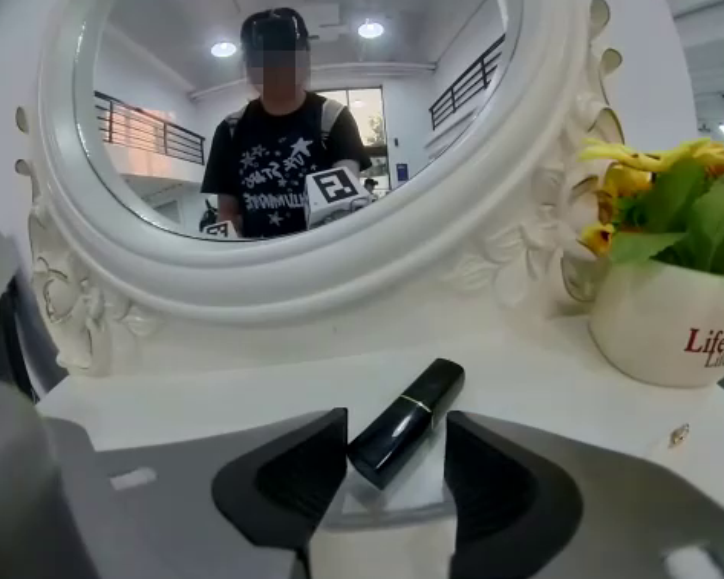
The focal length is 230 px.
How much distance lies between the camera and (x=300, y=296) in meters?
0.145

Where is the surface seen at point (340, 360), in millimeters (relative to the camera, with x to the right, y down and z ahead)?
(-17, 54, 173)

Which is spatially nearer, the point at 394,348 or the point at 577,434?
the point at 577,434

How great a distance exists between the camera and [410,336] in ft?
0.557

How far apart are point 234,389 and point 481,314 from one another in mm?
201

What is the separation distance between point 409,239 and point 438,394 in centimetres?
8.8

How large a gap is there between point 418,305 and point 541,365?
9.9 centimetres

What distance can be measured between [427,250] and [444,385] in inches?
3.11

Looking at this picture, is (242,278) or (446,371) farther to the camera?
(242,278)

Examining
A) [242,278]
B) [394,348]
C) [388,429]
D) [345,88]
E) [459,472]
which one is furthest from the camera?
[345,88]

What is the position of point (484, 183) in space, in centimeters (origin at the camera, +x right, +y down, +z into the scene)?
(7.2, -6.6, 12.1)

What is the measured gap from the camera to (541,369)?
122 millimetres

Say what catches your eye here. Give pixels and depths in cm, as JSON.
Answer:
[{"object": "glossy black lipstick tube", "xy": [407, 418], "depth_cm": 9.2}]

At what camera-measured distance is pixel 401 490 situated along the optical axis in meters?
0.078

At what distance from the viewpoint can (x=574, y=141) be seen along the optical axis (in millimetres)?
109

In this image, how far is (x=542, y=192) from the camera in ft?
0.428

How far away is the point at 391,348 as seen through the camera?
172 millimetres

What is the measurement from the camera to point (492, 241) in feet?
0.477
